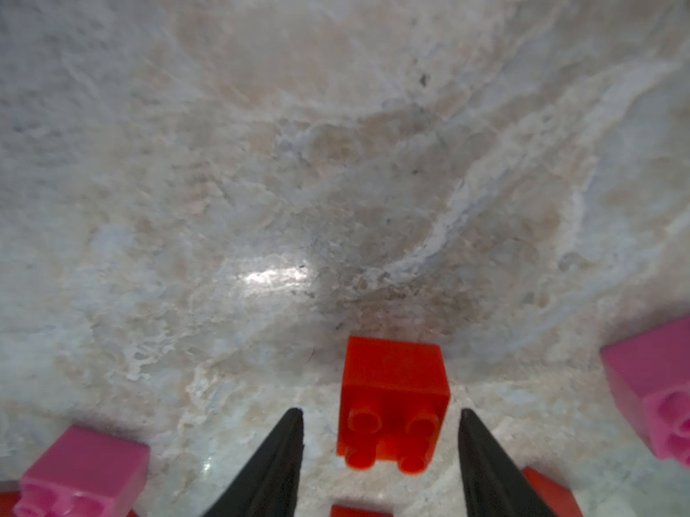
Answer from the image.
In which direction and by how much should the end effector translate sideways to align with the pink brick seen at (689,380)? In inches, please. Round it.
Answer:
right: 3 inches
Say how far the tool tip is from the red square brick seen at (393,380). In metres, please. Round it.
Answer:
0.02 metres
